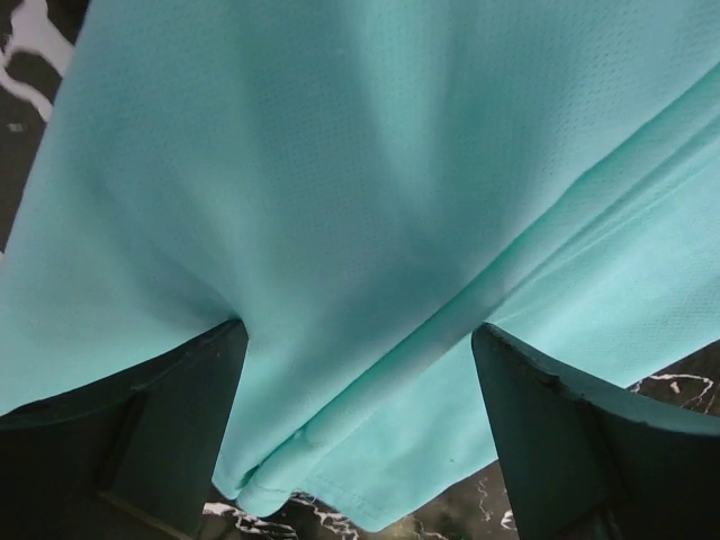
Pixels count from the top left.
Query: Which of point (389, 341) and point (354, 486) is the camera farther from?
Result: point (354, 486)
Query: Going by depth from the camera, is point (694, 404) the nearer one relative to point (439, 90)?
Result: no
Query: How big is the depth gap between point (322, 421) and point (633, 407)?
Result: 8.2 centimetres
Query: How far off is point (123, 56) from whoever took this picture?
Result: 8.9 centimetres
